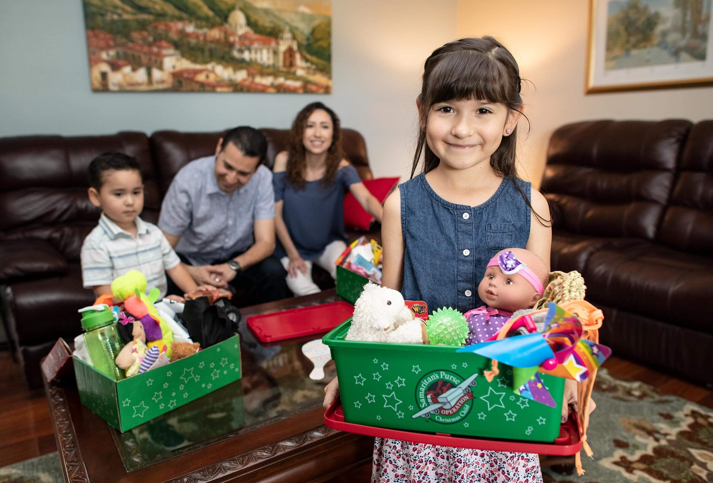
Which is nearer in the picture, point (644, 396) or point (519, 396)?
point (519, 396)

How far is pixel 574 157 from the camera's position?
3.16 m

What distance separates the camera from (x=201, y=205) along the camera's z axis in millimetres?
2291

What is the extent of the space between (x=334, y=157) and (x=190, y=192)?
77cm

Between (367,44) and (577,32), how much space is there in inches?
59.3

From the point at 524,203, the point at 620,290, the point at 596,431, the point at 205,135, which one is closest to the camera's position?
the point at 524,203

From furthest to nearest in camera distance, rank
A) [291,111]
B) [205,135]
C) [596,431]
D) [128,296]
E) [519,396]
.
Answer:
[291,111] → [205,135] → [596,431] → [128,296] → [519,396]

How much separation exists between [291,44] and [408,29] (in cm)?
116

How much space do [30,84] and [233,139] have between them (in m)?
1.49

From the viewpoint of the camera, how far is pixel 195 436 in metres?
1.09

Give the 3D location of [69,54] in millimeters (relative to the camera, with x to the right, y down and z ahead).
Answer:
(-1601, -1046, 2783)

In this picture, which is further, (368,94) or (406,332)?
(368,94)

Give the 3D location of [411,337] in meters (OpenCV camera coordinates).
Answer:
(0.08, 0.14, 0.70)

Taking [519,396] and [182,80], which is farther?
[182,80]

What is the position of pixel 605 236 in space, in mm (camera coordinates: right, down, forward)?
(1427, -29, 2857)

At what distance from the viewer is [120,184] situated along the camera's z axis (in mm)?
1682

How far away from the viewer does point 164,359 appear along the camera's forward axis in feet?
3.85

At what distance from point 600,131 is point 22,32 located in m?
3.33

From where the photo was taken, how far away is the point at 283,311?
1765 millimetres

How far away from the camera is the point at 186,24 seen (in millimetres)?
3027

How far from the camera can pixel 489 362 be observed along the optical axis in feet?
2.12

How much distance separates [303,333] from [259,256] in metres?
0.90

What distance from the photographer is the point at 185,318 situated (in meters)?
1.36
